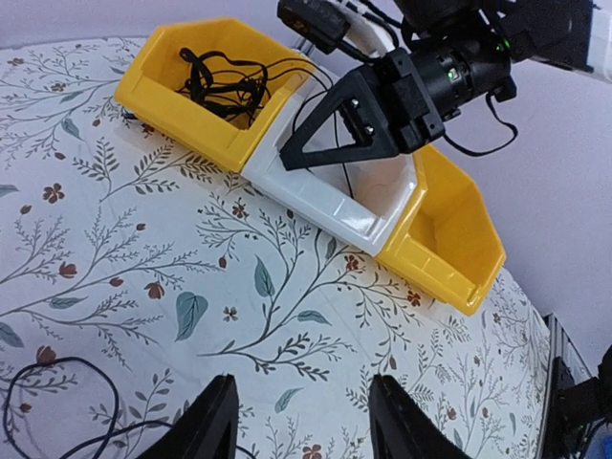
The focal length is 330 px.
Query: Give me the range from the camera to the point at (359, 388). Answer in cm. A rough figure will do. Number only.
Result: 21
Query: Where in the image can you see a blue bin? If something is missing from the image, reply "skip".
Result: skip
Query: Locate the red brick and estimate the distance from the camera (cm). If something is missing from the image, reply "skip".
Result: skip
